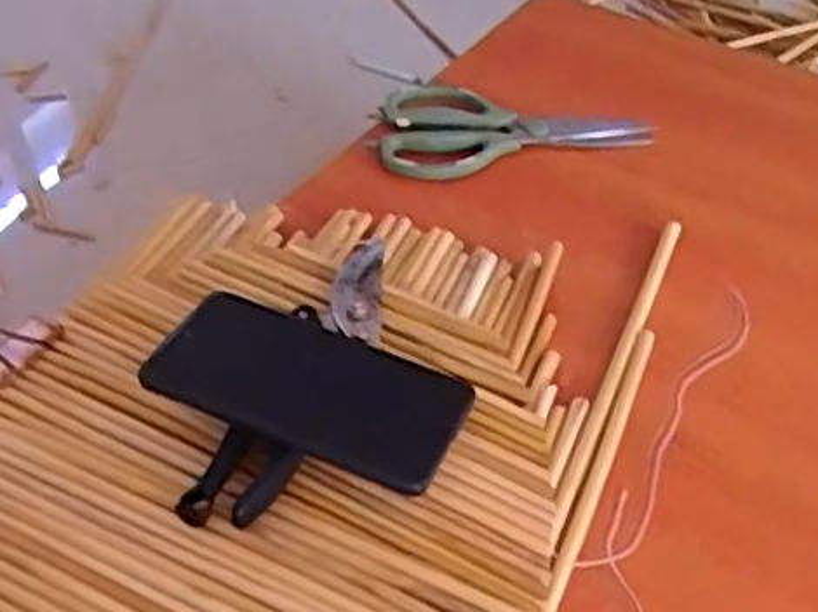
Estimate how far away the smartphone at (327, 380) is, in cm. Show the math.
Opposite edges: (172, 332), (450, 445)
Physical size across the line of sight ≈ 15.9 cm
Size in the image = √((450 − 172)² + (445 − 332)²) = 300 px
Focal length ≈ 980 px
Depth = focal length × physical size ÷ size in the image = 980 × 15.9 ÷ 300 = 51.9 cm
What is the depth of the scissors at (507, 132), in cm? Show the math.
Opposite edges: (380, 137), (654, 135)
Physical size across the line of sight ≈ 21.2 cm
Size in the image = √((654 − 380)² + (137 − 135)²) = 274 px
Depth = focal length × physical size ÷ size in the image = 980 × 21.2 ÷ 274 = 75.8 cm
